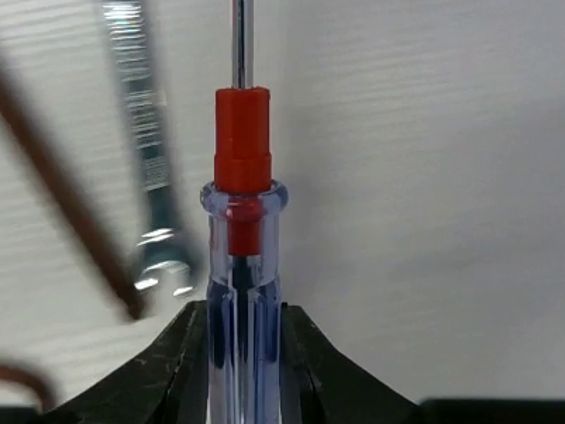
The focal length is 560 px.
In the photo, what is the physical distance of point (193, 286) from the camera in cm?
17.4

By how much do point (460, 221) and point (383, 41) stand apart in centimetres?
5.8

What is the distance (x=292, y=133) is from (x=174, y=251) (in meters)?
0.050

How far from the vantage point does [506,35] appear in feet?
0.528

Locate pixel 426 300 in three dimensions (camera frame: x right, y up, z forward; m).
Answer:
(0.045, -0.028, 0.177)

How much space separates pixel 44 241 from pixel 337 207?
9.2 centimetres

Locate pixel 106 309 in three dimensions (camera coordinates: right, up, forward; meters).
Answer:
(-0.057, -0.031, 0.175)

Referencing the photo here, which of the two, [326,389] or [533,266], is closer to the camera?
[326,389]

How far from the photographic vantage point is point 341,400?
80mm

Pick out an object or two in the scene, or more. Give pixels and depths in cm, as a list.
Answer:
- red-collared screwdriver (245, 383): 13.6 cm

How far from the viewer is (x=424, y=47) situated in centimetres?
16.1

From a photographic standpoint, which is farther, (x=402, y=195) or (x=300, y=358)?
(x=402, y=195)

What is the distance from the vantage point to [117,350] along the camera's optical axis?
17.8 cm

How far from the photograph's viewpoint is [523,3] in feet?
0.523

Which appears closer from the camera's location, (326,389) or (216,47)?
(326,389)

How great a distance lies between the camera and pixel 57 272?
172 millimetres

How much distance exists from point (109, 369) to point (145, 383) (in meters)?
0.103

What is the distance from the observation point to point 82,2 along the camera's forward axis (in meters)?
0.155
